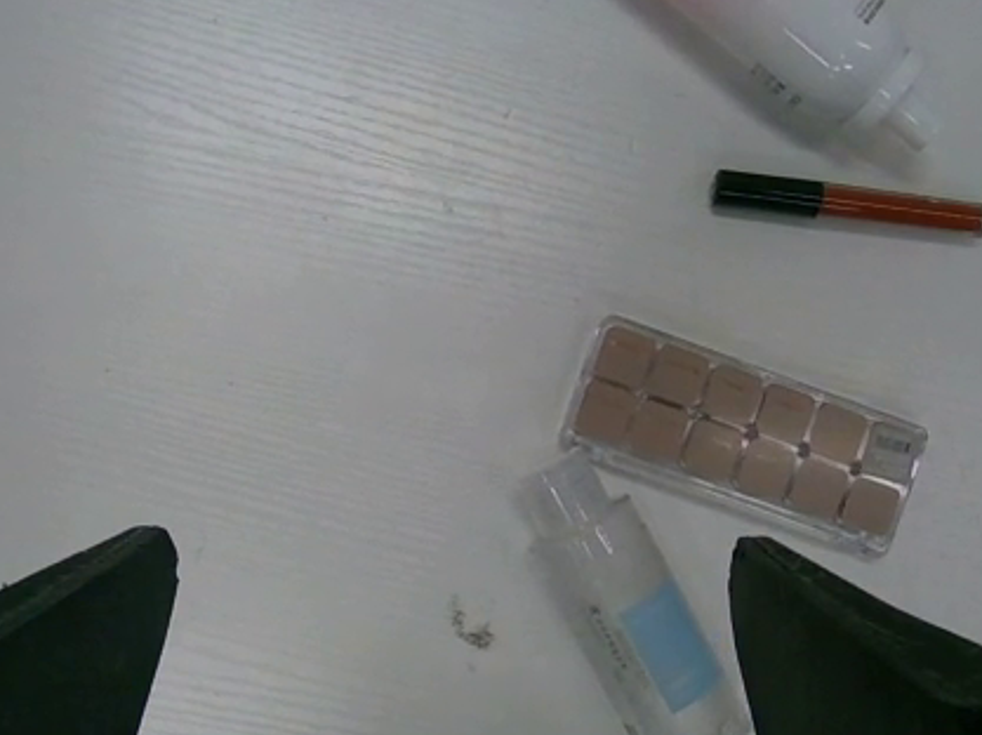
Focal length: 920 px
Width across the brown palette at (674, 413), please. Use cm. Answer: 5.0
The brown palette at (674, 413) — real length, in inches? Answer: 5.1
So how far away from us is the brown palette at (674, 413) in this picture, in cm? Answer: 33.2
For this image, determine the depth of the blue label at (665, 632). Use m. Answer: 0.306
